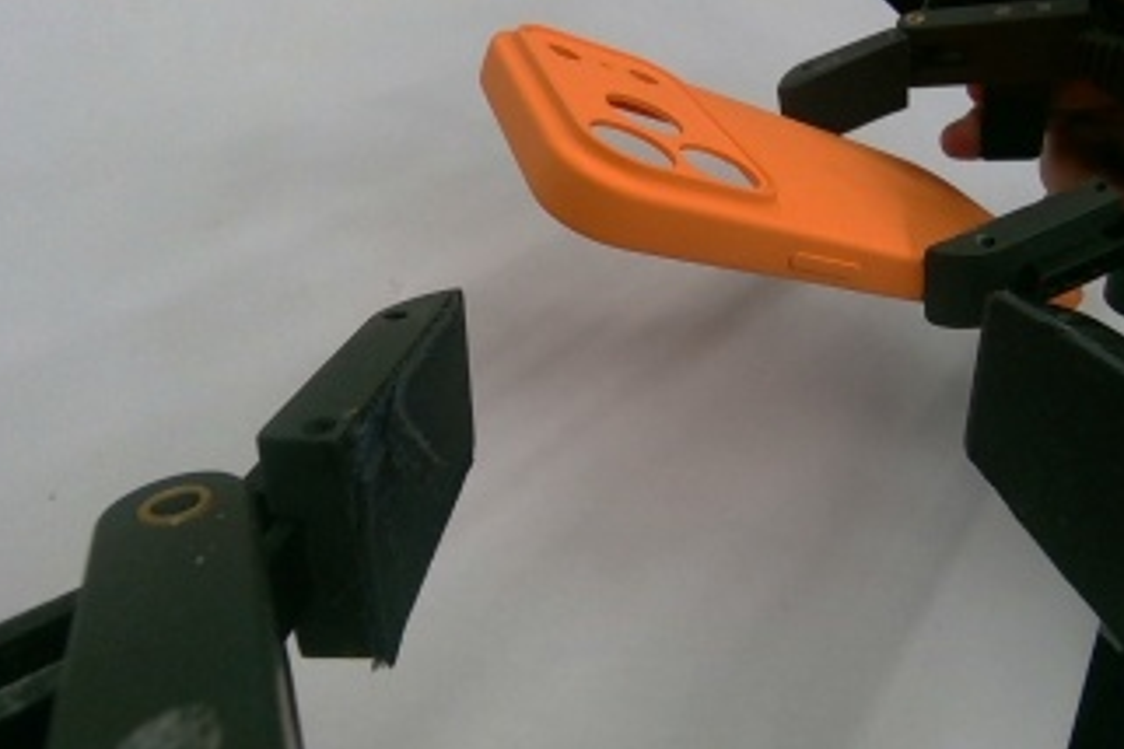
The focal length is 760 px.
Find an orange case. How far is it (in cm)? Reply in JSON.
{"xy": [677, 173], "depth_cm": 14.3}
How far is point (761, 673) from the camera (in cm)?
21.1
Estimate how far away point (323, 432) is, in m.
0.07
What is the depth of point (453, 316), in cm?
9.7
